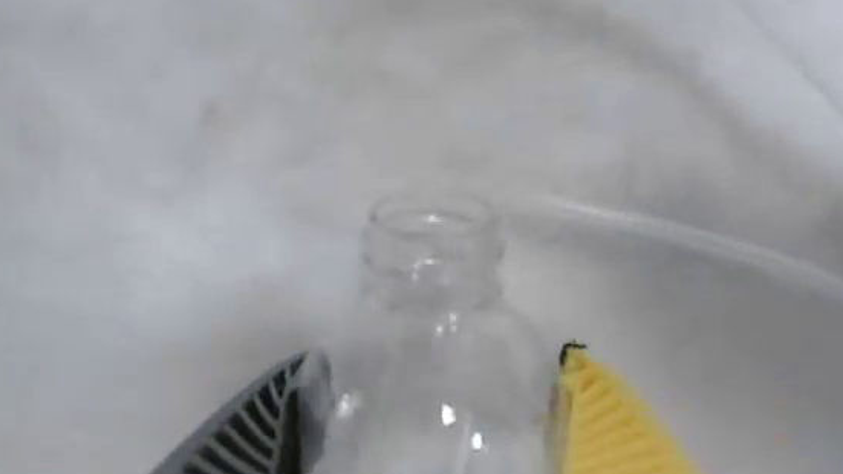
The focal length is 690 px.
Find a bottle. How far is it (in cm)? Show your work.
Pixel: (445, 329)
Edges: (327, 408), (547, 426)
Apparent size = √((547 − 327)² + (426 − 408)²) = 221 px
Actual size ≈ 4.2 cm
Distance from the camera = focal length × actual size ÷ apparent size = 690 × 4.2 ÷ 221 = 13.1 cm
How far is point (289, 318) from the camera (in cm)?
12.8
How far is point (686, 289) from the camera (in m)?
0.124
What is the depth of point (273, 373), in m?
0.131
